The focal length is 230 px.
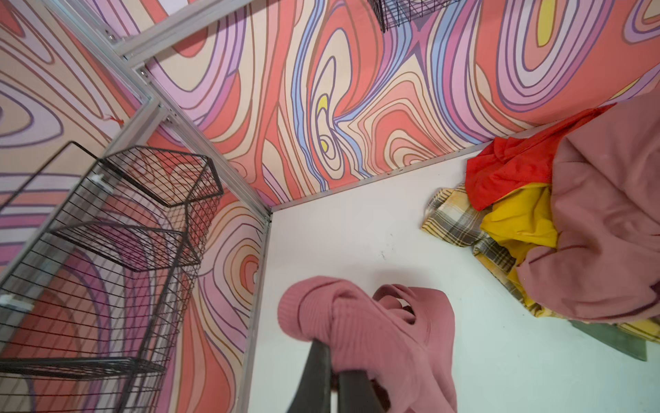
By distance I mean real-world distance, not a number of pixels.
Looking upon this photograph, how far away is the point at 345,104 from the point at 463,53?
250 millimetres

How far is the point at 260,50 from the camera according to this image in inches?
17.32

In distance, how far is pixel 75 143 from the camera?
0.34 m

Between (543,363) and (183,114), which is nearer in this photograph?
(543,363)

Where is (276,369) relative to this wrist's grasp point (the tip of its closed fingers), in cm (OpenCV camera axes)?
(-10.9, 25.8, 36.5)

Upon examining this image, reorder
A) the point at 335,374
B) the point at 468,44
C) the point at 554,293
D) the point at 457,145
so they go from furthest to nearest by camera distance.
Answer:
1. the point at 457,145
2. the point at 468,44
3. the point at 554,293
4. the point at 335,374

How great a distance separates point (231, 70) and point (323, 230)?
0.39 meters

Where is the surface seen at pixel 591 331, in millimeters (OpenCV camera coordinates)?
(375, 174, 333)

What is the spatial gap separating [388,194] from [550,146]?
0.31m

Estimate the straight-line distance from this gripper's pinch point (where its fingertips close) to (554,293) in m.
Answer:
0.41

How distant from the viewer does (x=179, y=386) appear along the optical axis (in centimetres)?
39.9

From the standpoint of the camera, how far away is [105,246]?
0.33m

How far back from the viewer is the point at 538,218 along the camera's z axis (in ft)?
1.25

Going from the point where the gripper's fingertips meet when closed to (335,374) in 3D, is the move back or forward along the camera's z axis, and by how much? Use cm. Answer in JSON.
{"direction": "back", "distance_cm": 2.7}

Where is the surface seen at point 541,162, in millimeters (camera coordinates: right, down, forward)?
(358, -64, 394)

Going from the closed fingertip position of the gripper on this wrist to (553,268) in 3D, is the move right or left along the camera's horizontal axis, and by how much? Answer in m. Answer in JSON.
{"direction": "right", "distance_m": 0.325}

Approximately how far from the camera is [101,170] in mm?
337

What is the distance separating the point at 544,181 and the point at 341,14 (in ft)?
1.45

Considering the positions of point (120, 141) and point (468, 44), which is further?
point (468, 44)

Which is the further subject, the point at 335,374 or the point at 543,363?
the point at 543,363

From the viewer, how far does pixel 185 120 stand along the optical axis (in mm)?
514

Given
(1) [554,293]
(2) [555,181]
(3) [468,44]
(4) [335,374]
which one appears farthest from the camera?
(3) [468,44]

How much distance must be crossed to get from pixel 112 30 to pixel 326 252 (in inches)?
22.18

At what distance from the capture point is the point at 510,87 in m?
0.51

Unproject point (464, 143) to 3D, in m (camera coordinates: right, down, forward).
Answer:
(0.349, -0.146, 0.605)

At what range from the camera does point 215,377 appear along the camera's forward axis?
468 mm

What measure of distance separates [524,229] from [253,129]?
1.903 ft
